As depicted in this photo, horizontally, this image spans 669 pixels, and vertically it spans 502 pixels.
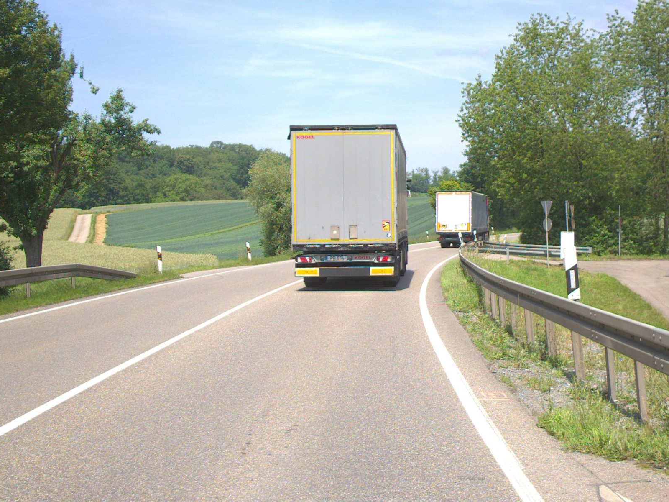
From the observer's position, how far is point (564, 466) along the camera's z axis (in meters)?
9.32

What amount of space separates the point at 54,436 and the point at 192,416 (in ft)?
4.74

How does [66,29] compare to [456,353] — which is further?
[66,29]

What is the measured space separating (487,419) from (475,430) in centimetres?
63

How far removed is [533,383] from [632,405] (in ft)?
5.87

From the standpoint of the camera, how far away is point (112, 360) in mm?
16858

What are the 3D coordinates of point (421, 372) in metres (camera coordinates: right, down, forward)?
(0.92, 1.28, 15.19)

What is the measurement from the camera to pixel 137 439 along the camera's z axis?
10.5 metres

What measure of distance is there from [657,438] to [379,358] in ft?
23.6

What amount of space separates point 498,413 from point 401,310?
14470mm

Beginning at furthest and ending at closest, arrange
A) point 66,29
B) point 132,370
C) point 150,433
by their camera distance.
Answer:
point 66,29 → point 132,370 → point 150,433

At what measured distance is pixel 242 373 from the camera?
600 inches

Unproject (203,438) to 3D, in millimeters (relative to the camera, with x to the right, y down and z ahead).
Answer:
(-960, 1362, 10528)

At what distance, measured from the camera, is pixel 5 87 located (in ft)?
105

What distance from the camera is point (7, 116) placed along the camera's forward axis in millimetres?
32244

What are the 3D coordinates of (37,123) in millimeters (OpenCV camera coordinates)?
(-7178, -3073, 34769)

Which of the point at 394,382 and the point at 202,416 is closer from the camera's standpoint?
the point at 202,416

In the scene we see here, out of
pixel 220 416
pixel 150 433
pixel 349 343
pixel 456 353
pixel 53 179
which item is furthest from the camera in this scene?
pixel 53 179

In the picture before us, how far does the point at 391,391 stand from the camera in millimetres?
13460

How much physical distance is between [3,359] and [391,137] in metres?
17.5

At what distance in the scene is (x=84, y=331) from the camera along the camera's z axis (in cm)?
2180

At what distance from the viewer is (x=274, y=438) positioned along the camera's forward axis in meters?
10.6

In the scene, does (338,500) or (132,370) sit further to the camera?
(132,370)
